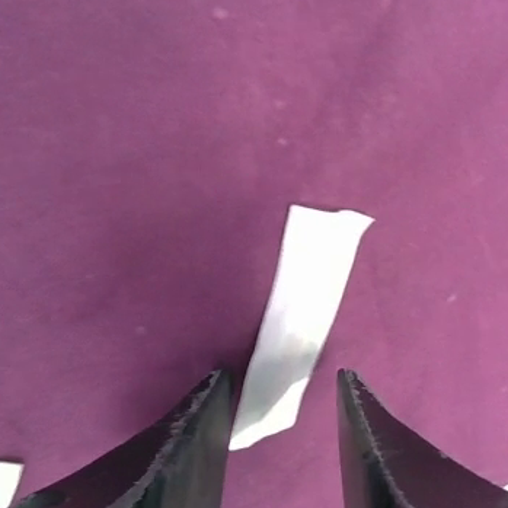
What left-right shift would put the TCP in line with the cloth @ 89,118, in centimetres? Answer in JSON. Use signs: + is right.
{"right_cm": -3.6}
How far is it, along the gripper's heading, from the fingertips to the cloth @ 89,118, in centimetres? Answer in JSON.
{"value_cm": 1.8}
